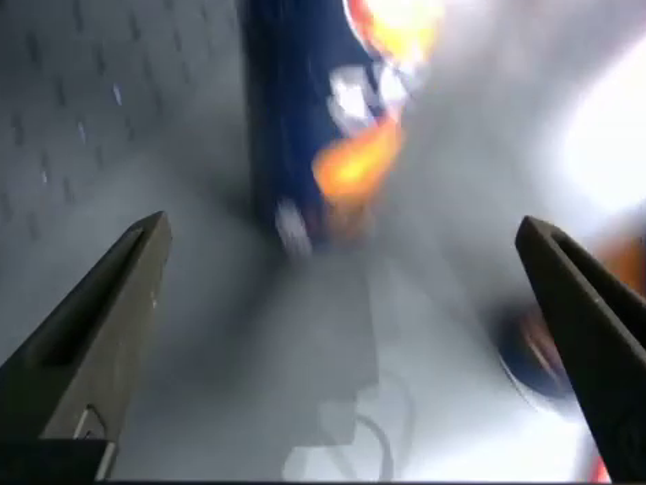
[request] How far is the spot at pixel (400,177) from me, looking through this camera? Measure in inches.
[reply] That's 10.1 in.
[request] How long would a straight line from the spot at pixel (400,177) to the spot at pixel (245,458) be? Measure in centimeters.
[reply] Estimated: 16.7 cm.
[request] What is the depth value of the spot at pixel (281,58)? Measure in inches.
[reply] About 5.5 in from the camera.
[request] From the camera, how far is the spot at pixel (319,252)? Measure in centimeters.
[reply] Around 23.7 cm.
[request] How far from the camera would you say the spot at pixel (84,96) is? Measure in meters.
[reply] It's about 0.224 m away.
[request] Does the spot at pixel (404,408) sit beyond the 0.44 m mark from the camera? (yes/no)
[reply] No
